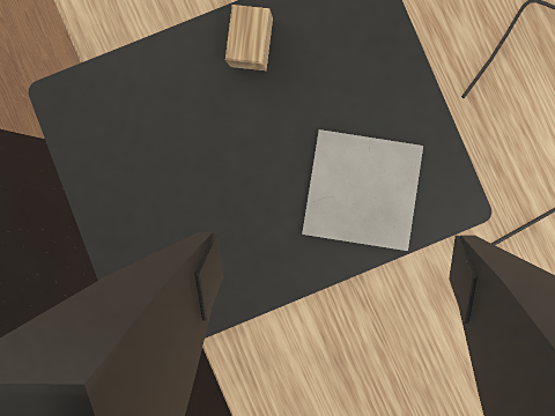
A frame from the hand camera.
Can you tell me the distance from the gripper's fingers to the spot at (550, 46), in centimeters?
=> roughly 35.1 centimeters
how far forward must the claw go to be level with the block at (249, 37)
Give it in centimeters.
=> roughly 27.3 centimeters
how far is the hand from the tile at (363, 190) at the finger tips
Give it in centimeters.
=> roughly 24.6 centimeters
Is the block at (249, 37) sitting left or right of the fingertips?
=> left
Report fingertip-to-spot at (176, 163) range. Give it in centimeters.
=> roughly 29.0 centimeters
